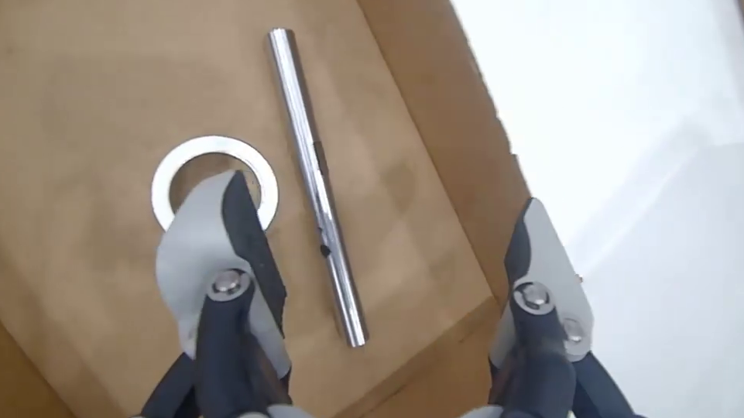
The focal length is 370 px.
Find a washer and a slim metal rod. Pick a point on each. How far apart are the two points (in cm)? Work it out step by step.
Washer: pixel (212, 144), depth ≈ 17.0 cm
Slim metal rod: pixel (281, 39), depth ≈ 17.6 cm
Gap in the image plane ≈ 5.9 cm
Depth gap = 17.6 - 17.0 = 0.6 cm
Distance = sqrt(gap in the image plane^2 + depth gap^2) = sqrt(5.9^2 + 0.6^2) = 5.9 cm
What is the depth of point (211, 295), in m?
0.09
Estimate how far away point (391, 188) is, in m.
0.21
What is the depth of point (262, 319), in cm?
9.1
